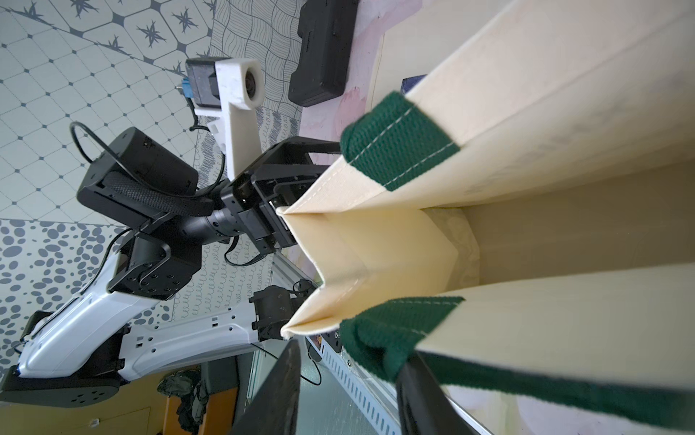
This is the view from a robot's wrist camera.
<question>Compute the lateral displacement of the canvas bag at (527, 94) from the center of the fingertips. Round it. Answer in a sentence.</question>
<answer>To be in line with the canvas bag at (527, 94), the fingertips should slide 5 centimetres right.</answer>
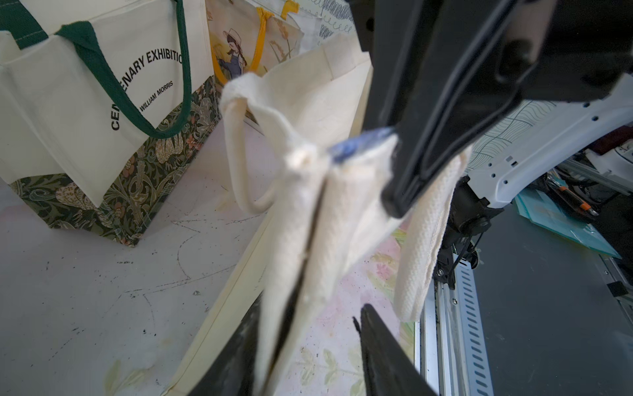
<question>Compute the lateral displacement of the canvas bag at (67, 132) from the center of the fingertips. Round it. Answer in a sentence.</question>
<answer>To be in line with the canvas bag at (67, 132), the fingertips should slide 23 centimetres left.</answer>
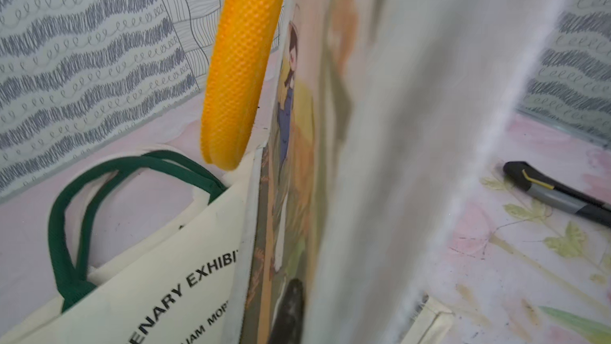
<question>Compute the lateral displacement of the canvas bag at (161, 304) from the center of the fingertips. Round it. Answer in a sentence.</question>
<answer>To be in line with the canvas bag at (161, 304), the fingertips should slide 15 centimetres left.</answer>
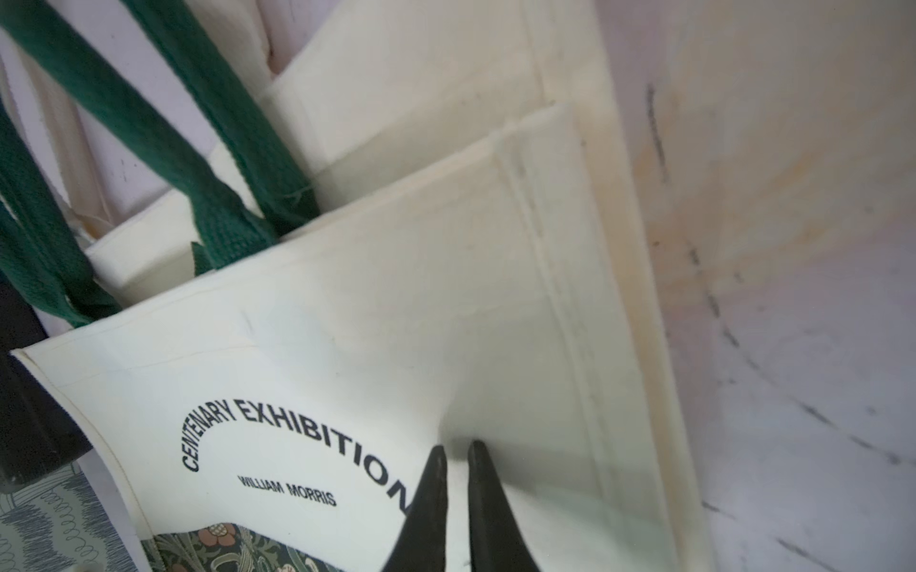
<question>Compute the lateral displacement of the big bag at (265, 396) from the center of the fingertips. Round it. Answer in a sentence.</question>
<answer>To be in line with the big bag at (265, 396), the fingertips should slide 8 centimetres left.</answer>
